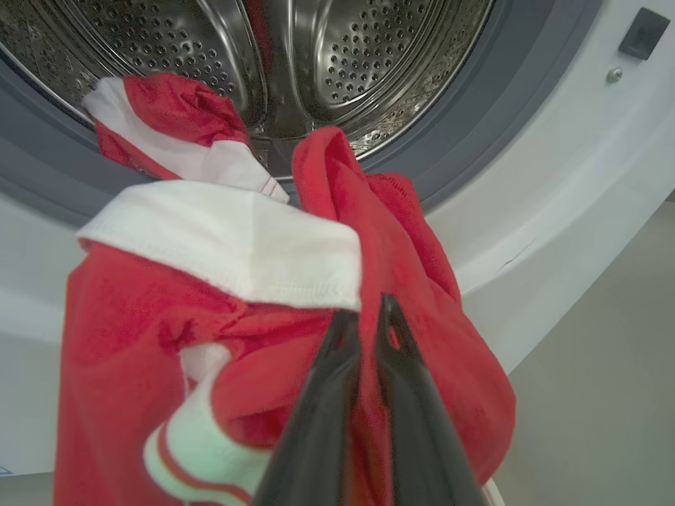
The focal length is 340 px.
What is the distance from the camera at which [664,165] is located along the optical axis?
179 millimetres

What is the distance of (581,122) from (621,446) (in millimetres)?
580

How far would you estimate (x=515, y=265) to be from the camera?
238 mm

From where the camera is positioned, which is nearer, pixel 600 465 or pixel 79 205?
pixel 79 205

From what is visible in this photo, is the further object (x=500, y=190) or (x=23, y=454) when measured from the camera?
(x=23, y=454)

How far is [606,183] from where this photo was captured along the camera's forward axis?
194mm

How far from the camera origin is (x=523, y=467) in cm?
43.0

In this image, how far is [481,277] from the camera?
249mm

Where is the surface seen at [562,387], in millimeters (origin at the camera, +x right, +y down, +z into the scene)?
(389, 234, 538)

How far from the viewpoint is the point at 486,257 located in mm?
238

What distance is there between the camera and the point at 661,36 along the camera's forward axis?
15.4 centimetres

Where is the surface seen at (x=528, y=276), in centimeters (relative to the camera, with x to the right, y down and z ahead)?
(14.2, 1.7, 23.9)

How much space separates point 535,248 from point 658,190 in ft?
0.264

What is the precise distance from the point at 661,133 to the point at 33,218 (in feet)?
1.185

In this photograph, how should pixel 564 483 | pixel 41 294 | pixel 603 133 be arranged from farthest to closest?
pixel 564 483
pixel 41 294
pixel 603 133

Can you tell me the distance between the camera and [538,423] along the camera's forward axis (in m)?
0.482

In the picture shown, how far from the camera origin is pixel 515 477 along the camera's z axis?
418 millimetres

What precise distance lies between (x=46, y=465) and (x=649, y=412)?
0.881 meters

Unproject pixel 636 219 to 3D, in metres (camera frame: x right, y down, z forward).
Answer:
(0.197, -0.023, 0.202)

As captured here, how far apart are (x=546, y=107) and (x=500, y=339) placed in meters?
0.185

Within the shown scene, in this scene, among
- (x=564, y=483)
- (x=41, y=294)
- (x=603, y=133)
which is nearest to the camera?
(x=603, y=133)

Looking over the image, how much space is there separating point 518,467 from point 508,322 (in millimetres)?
313

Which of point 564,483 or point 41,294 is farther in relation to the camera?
point 564,483
